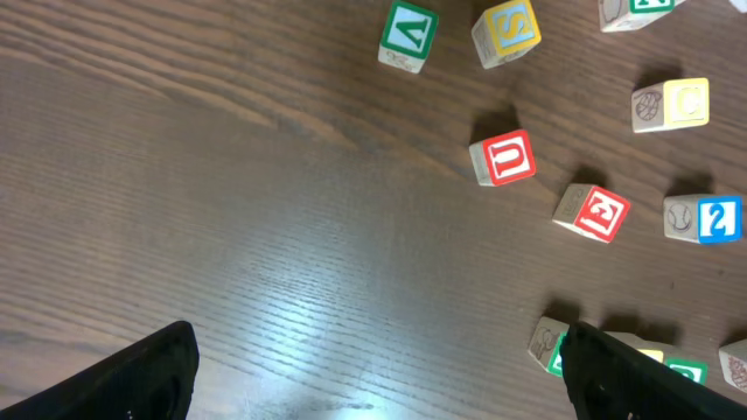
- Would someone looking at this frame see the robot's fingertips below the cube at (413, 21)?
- Yes.
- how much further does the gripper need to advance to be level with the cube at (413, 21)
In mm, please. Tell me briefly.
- Approx. 189 mm.
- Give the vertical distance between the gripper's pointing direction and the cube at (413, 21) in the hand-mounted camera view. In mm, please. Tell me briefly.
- Estimate: 75 mm up.
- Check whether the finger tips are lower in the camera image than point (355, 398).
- No.
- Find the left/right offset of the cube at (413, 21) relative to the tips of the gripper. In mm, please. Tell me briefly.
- 23 mm to the right to line up with the cube at (413, 21).
